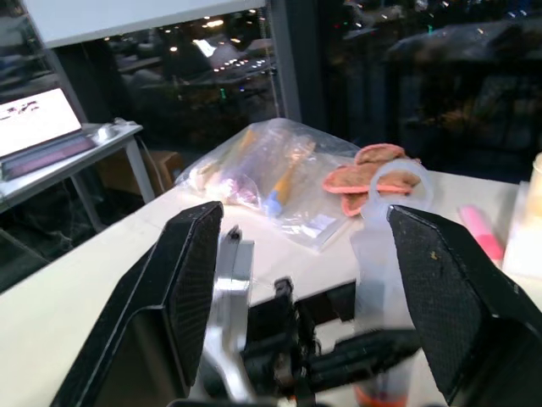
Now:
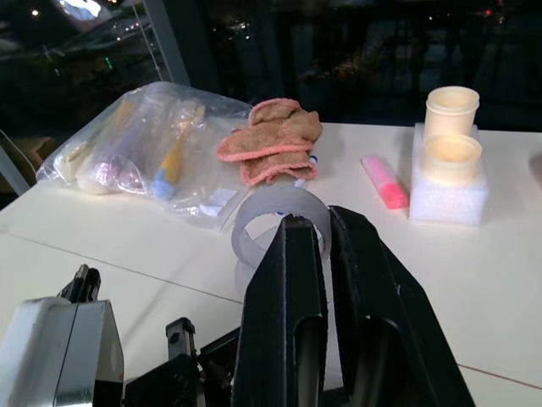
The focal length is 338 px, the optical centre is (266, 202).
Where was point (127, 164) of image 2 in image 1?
[249, 183]
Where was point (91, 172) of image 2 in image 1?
[219, 185]
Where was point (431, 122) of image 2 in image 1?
[537, 182]
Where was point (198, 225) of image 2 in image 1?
[299, 242]
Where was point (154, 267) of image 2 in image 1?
[259, 270]
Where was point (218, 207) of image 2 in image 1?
[317, 230]
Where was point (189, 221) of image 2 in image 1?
[292, 238]
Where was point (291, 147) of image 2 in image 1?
[392, 187]
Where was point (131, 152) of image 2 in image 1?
[252, 173]
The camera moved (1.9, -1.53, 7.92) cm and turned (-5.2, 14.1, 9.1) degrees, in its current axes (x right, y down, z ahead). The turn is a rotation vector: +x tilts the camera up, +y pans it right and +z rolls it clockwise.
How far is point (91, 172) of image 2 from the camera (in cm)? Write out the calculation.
Match in image 1: (219, 185)
Lens distortion: small
Corrected for the turn = (219, 185) rotated by (5.2, -14.1, -9.1) degrees = (124, 167)
Disparity in x = 124 - 91 = 33 px
Pixels from centre = 124 - 266 = -142 px
Depth = (focal length * move right - pixels from centre * move ahead) / disparity = (338 * 1.9 - (-142) * 7.92) / 33 = (642.2 - (-1124.64)) / 33 = 1766.84 / 33 = 53.5 cm
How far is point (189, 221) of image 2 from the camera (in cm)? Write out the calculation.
Match in image 1: (292, 238)
Lens distortion: small
Corrected for the turn = (292, 238) rotated by (5.2, -14.1, -9.1) degrees = (212, 209)
Disparity in x = 212 - 189 = 23 px
Pixels from centre = 212 - 266 = -54 px
Depth = (focal length * move right - pixels from centre * move ahead) / disparity = (338 * 1.9 - (-54) * 7.92) / 23 = (642.2 - (-427.68)) / 23 = 1069.88 / 23 = 46.5 cm
